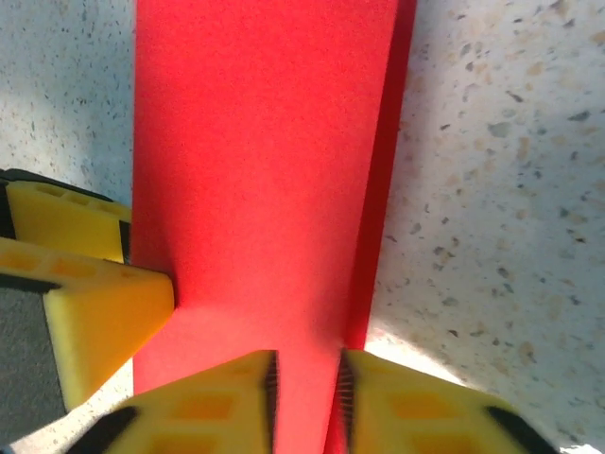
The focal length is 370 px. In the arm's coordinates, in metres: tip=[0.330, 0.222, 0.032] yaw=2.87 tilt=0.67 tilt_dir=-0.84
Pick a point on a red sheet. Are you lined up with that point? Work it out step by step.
Red sheet: pixel (257, 94)
Going straight down, the gripper lands at: (326, 355)
Offset right in the image ~ -0.018 m
Offset up in the image ~ 0.070 m
Image right, in the arm's axes = (cos(yaw), sin(yaw)) = (cos(2.87), sin(2.87)) = (-0.963, 0.268)
Image up, in the arm's axes = (-sin(yaw), cos(yaw)) = (-0.268, -0.963)
Move = offset right * image right + offset up * image up = -0.018 * (-0.963, 0.268) + 0.070 * (-0.268, -0.963) = (-0.001, -0.072) m
Goal = tip + move = (0.330, 0.222) + (-0.001, -0.072) = (0.329, 0.150) m
Length of the move = sqrt((-0.001)**2 + (-0.072)**2) = 0.072 m
Lined up (within 0.02 m)? 0.072 >= 0.02, so no
